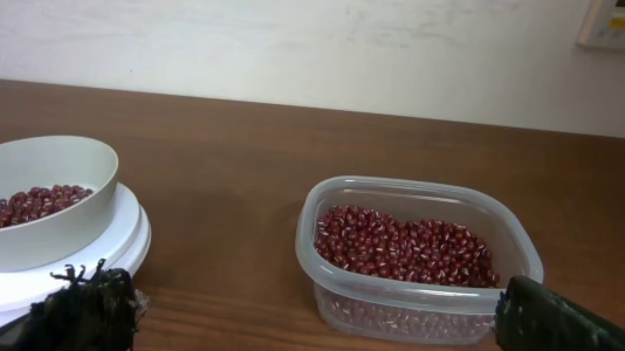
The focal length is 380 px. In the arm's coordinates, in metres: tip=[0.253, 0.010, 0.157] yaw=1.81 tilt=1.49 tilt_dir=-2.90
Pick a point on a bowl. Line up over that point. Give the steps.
Bowl: pixel (25, 164)
Going straight down, the gripper lands: below the picture
Offset right in the picture ~ -0.238 m
Offset up in the picture ~ 0.194 m
Picture right, in the arm's axes = (cos(yaw), sin(yaw)) = (cos(1.81), sin(1.81)) = (-0.237, 0.972)
Picture up, in the arm's axes = (-sin(yaw), cos(yaw)) = (-0.972, -0.237)
Move = offset right * picture right + offset up * picture up = -0.238 * (-0.237, 0.972) + 0.194 * (-0.972, -0.237) = (-0.132, -0.277) m
Target = tip + move = (0.253, 0.010) + (-0.132, -0.277) = (0.121, -0.267) m
Length of the move = sqrt((-0.132)**2 + (-0.277)**2) = 0.307 m
Lined up before the move (within 0.02 m)? 0.307 >= 0.02, so no
